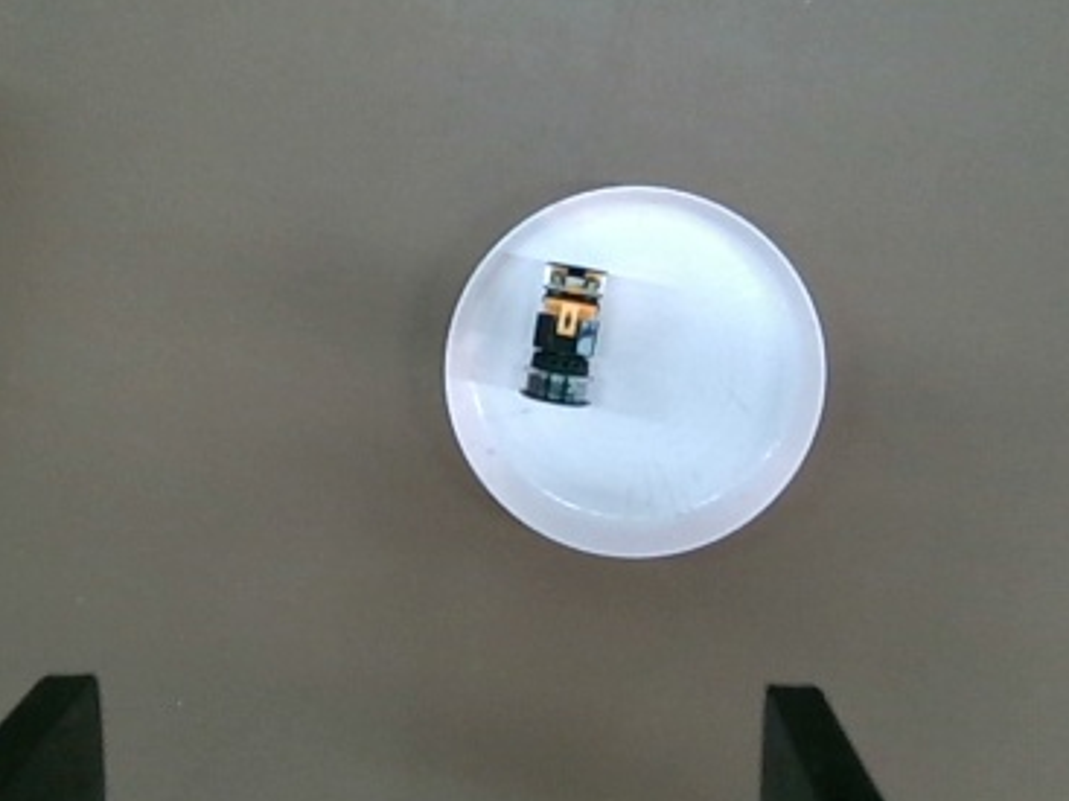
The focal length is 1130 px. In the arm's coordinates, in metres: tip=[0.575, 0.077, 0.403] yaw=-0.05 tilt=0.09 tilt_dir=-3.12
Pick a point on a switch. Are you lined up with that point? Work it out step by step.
Switch: at (569, 333)
Going straight down, the gripper lands at: (559, 329)
Offset right in the image ≈ 0.005 m
Offset up in the image ≈ -0.003 m
Image right, in the arm's axes = (cos(yaw), sin(yaw)) = (cos(-0.05), sin(-0.05)) = (0.999, -0.050)
Image up, in the arm's axes = (-sin(yaw), cos(yaw)) = (0.050, 0.999)
Move = offset right · image right + offset up · image up = 0.005 · (0.999, -0.050) + (-0.003) · (0.050, 0.999) = (0.005, -0.003) m
New position = tip + move = (0.575, 0.077) + (0.005, -0.003) = (0.580, 0.074) m
Length of the move = √(0.005² + (-0.003)²) = 0.006 m
Lined up (within 0.02 m)? 0.006 < 0.02, so yes
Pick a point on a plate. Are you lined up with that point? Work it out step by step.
Plate: at (700, 444)
Going straight down, the gripper lands at: (559, 329)
Offset right in the image ≈ 0.069 m
Offset up in the image ≈ -0.061 m
Image right, in the arm's axes = (cos(yaw), sin(yaw)) = (cos(-0.05), sin(-0.05)) = (0.999, -0.050)
Image up, in the arm's axes = (-sin(yaw), cos(yaw)) = (0.050, 0.999)
Move = offset right · image right + offset up · image up = 0.069 · (0.999, -0.050) + (-0.061) · (0.050, 0.999) = (0.066, -0.064) m
New position = tip + move = (0.575, 0.077) + (0.066, -0.064) = (0.641, 0.013) m
Length of the move = √(0.066² + (-0.064)²) = 0.092 m
Lined up (within 0.02 m)? 0.092 ≥ 0.02, so no
